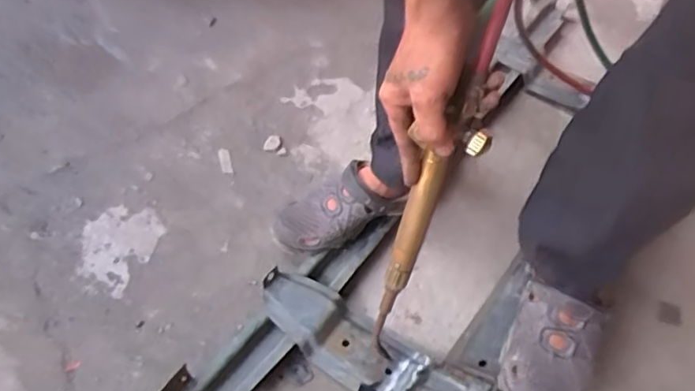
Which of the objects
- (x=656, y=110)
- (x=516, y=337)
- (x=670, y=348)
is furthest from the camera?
(x=670, y=348)

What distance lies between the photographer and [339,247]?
0.91m

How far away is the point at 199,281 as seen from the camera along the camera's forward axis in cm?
89.9

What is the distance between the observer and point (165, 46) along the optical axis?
116.4 cm

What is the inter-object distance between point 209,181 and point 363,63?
0.47m

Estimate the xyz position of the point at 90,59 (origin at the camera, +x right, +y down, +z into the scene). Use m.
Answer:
(-0.492, -0.260, 1.141)

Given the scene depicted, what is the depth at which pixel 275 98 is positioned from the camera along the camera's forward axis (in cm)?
111.3

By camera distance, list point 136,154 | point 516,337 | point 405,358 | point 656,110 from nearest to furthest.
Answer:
point 656,110
point 516,337
point 405,358
point 136,154

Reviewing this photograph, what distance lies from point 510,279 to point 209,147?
1.785 feet

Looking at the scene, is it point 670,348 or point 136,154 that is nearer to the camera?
point 670,348

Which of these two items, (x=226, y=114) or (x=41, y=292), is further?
(x=226, y=114)

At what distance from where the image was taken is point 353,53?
1.29 m

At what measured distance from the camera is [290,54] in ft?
3.88

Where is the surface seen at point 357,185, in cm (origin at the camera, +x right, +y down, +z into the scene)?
(1.5, -1.5, 89.7)

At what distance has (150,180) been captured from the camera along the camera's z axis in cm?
99.6

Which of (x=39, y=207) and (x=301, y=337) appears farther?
(x=39, y=207)

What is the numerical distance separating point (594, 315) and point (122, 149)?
2.527 ft

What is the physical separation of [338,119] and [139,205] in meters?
0.38

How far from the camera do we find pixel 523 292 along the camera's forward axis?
0.79 metres

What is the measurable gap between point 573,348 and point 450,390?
157 millimetres

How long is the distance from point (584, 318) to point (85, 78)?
0.93 metres

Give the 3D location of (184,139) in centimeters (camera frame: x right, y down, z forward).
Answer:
(-28.4, -9.7, 104.9)

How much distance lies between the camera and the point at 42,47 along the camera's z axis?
1138mm
